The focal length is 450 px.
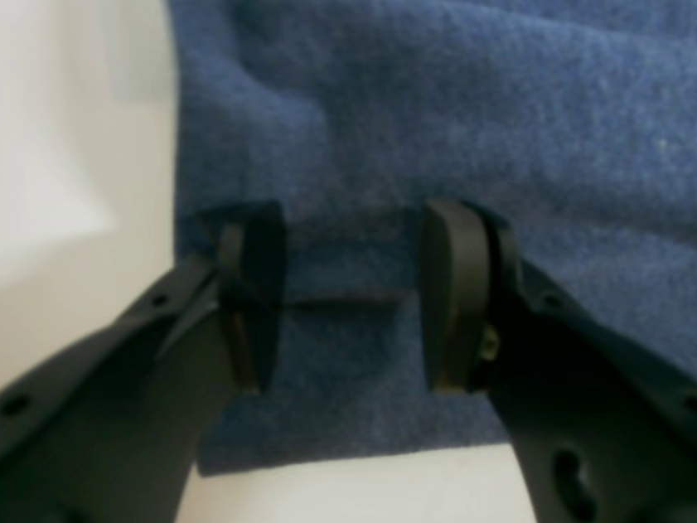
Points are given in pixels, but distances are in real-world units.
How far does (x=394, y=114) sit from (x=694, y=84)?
0.084 meters

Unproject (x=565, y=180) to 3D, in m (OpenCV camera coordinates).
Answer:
(0.056, -0.021, 0.114)

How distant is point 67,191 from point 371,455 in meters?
0.107

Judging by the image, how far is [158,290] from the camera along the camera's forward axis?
8.8 cm

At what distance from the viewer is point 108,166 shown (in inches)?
4.67

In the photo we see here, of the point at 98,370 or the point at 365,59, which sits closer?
the point at 98,370

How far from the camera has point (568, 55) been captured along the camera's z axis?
0.112m

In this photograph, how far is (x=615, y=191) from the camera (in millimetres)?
115

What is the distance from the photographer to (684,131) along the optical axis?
11.7 centimetres

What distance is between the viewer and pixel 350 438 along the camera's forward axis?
0.118 m

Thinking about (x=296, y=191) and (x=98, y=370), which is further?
(x=296, y=191)

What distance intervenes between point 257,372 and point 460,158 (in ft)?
0.231

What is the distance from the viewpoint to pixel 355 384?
116mm

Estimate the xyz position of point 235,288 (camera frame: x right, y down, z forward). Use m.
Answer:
(-0.022, 0.005, 0.088)

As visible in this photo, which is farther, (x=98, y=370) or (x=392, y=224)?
(x=392, y=224)

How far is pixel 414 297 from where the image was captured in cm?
11.5

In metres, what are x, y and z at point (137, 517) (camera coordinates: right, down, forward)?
(-0.033, 0.041, 0.073)

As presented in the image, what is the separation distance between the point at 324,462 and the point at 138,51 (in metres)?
0.120

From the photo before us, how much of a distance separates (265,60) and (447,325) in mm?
77

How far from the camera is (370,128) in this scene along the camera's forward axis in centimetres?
11.1

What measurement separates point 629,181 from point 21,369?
16.8 centimetres

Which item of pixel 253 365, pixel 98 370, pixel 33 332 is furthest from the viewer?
pixel 33 332

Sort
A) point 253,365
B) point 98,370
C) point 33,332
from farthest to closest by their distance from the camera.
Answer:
1. point 33,332
2. point 253,365
3. point 98,370
